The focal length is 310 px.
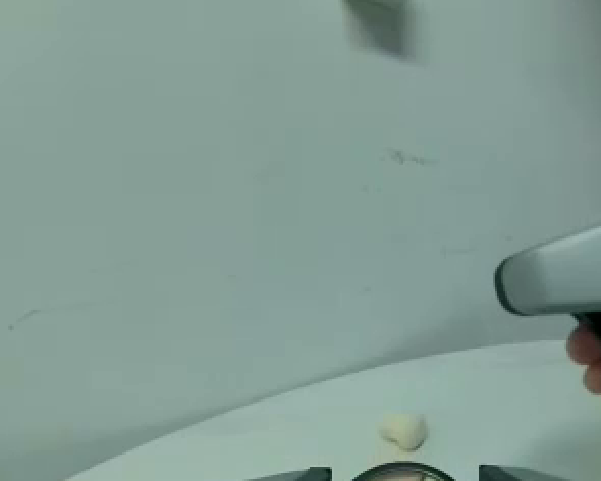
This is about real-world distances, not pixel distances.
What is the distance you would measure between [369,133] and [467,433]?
40.7 centimetres

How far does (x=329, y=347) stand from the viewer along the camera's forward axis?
0.427m

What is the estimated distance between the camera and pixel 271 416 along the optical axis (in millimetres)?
360

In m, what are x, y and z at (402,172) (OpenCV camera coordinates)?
(0.144, -0.105, 0.446)

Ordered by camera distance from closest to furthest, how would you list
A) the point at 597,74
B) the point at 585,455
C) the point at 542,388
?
1. the point at 585,455
2. the point at 542,388
3. the point at 597,74

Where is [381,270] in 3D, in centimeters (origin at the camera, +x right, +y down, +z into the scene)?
(11.8, 4.2, 44.7)

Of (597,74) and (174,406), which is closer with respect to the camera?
(174,406)

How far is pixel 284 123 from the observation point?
0.388 meters

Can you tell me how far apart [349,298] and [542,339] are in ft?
2.106

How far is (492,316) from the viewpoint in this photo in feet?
1.787

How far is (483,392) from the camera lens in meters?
0.326

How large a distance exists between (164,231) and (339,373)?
0.986ft

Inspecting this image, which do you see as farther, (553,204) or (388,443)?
(553,204)

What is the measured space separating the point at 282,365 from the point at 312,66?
388 mm

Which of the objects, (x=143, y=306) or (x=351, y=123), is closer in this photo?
(x=143, y=306)

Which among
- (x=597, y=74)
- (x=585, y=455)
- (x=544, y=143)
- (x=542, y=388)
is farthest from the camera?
(x=597, y=74)

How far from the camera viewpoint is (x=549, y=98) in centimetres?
55.2

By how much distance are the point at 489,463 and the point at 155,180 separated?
46.0cm

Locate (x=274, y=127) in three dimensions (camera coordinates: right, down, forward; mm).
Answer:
(-35, -134, 385)

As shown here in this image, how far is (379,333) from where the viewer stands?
0.453 meters

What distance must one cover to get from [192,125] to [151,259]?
0.150 meters

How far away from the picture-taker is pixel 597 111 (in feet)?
2.117

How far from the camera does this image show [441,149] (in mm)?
464
